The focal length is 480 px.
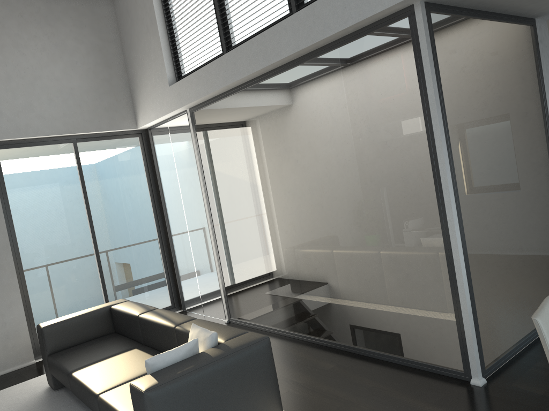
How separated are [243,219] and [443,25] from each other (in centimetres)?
288

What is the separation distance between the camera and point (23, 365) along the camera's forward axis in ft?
18.4

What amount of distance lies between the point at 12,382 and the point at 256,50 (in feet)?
14.3

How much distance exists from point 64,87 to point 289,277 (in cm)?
385

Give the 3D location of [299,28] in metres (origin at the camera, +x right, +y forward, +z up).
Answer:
(0.21, 3.91, 1.46)

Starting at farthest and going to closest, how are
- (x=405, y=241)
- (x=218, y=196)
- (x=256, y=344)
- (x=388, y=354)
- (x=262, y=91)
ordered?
(x=218, y=196), (x=262, y=91), (x=388, y=354), (x=405, y=241), (x=256, y=344)

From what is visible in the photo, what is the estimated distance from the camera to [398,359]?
391 centimetres

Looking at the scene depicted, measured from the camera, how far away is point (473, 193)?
3.49 metres

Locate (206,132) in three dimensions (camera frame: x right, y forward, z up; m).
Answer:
(-0.81, 5.60, 0.86)

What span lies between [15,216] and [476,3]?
541 centimetres

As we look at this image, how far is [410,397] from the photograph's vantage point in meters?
3.35

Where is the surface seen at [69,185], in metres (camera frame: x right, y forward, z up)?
(-2.67, 6.19, 0.25)

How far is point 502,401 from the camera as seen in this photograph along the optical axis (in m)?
3.11

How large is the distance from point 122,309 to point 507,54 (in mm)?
4235

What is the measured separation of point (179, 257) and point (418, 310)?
395 cm

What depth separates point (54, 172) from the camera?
6.09m

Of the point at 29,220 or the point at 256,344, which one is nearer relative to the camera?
the point at 256,344

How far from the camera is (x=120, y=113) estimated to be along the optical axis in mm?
6556

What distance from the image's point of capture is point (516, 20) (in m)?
4.08

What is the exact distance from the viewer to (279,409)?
3179 mm

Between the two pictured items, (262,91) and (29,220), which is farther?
(29,220)

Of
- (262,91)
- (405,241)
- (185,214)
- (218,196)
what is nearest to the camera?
(405,241)

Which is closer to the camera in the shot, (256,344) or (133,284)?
(256,344)
